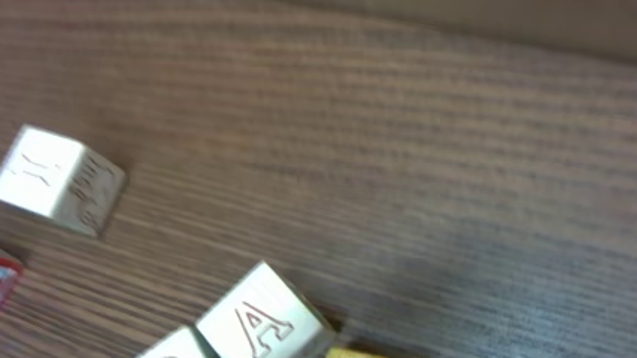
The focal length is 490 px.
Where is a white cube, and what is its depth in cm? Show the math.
Position in the image: (57, 181)
Opposite edges: (44, 215), (75, 140)
Apparent span = sqrt((75 - 44)^2 + (215 - 140)^2) = 81 px
Real span: about 3.0 cm
Depth = focal length * real span / apparent span = 490 * 3.0 / 81 = 18.1 cm
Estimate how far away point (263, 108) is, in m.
0.210
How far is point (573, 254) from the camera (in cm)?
17.1
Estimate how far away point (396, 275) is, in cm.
17.9
